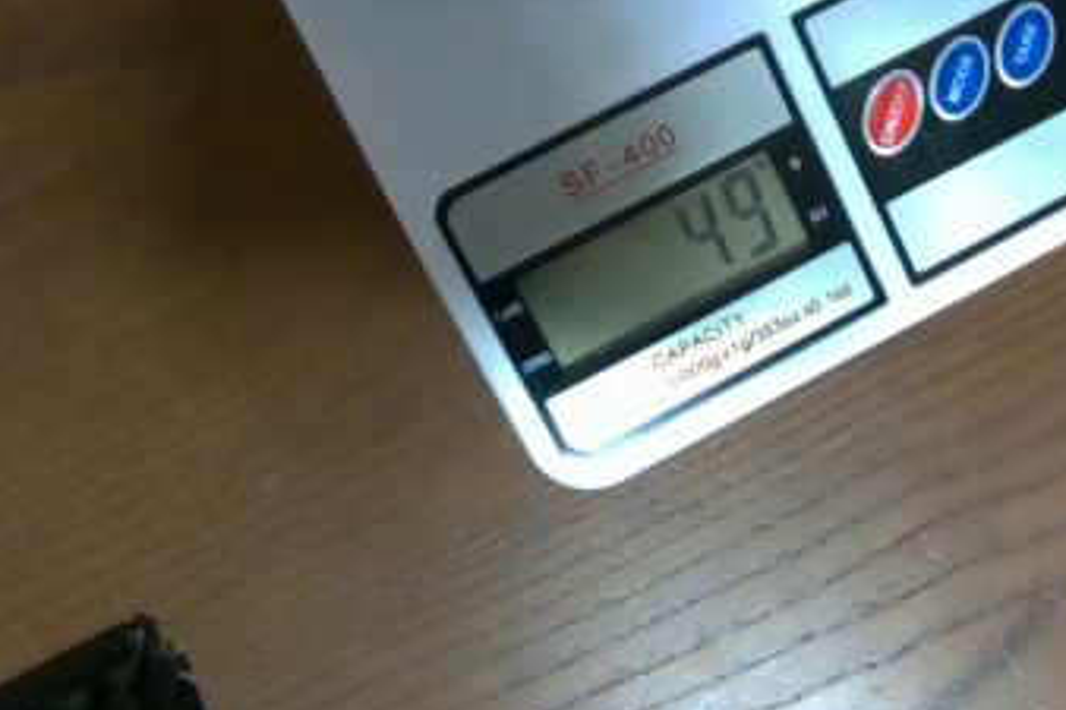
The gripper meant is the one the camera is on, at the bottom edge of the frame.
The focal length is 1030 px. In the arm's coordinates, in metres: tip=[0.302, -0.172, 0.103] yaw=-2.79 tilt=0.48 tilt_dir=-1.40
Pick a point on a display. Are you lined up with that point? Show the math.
Display: pixel (717, 235)
Spot straight below the gripper: (595, 513)
Offset right in the image ≈ 0.021 m
Offset up in the image ≈ 0.054 m
Image right, in the arm's axes = (cos(yaw), sin(yaw)) = (cos(-2.79), sin(-2.79)) = (-0.939, -0.344)
Image up, in the arm's axes = (-sin(yaw), cos(yaw)) = (0.344, -0.939)
Move = offset right × image right + offset up × image up = 0.021 × (-0.939, -0.344) + 0.054 × (0.344, -0.939) = (-0.001, -0.058) m
Target = tip + move = (0.302, -0.172) + (-0.001, -0.058) = (0.301, -0.230) m
Distance to move = √((-0.001)² + (-0.058)²) = 0.058 m
Lined up (within 0.02 m)? 0.058 ≥ 0.02, so no
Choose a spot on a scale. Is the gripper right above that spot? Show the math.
Scale: pixel (745, 112)
Spot straight below the gripper: (595, 513)
Offset right in the image ≈ 0.025 m
Offset up in the image ≈ 0.076 m
Image right, in the arm's axes = (cos(yaw), sin(yaw)) = (cos(-2.79), sin(-2.79)) = (-0.939, -0.344)
Image up, in the arm's axes = (-sin(yaw), cos(yaw)) = (0.344, -0.939)
Move = offset right × image right + offset up × image up = 0.025 × (-0.939, -0.344) + 0.076 × (0.344, -0.939) = (0.003, -0.080) m
Target = tip + move = (0.302, -0.172) + (0.003, -0.080) = (0.305, -0.252) m
Distance to move = √(0.003² + (-0.080)²) = 0.080 m
Lined up (within 0.02 m)? 0.080 ≥ 0.02, so no
